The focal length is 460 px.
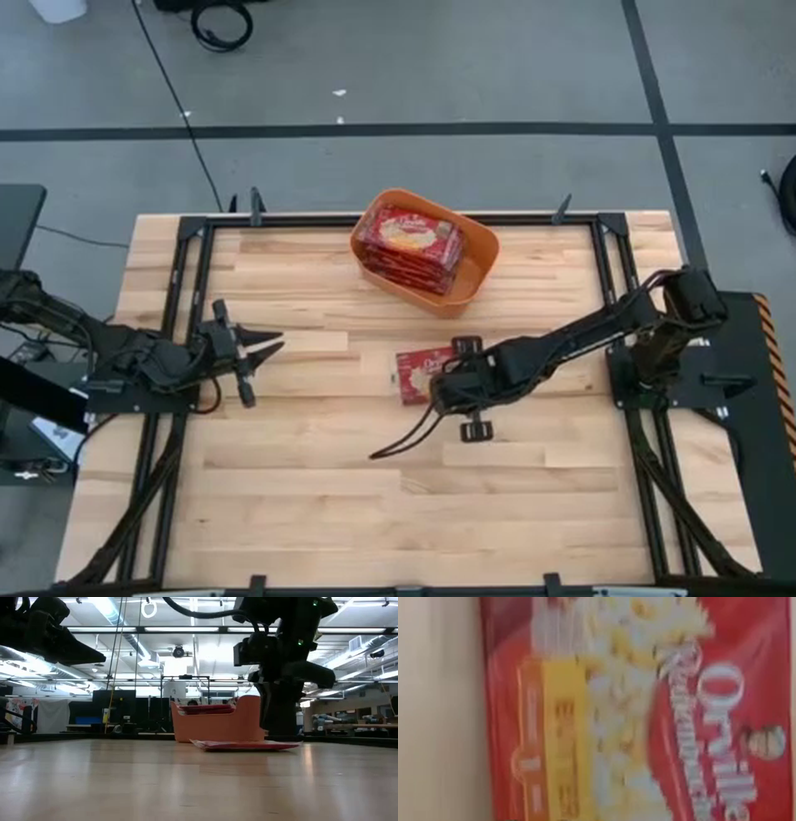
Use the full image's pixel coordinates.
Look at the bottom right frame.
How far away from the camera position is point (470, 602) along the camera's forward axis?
0.131 m

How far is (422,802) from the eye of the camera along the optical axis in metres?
0.123

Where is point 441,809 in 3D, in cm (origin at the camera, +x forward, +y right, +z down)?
(12.5, -4.5, 2.9)

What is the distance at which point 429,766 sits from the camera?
0.407 feet

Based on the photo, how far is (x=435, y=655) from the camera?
12.7 centimetres

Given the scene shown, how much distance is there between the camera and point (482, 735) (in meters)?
0.131

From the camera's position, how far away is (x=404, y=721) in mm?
122

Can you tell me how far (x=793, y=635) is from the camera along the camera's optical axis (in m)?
0.181

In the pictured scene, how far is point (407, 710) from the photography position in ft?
0.401

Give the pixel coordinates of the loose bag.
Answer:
(510, 773)

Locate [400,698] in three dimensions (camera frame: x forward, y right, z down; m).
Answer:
(0.122, -0.055, -0.003)
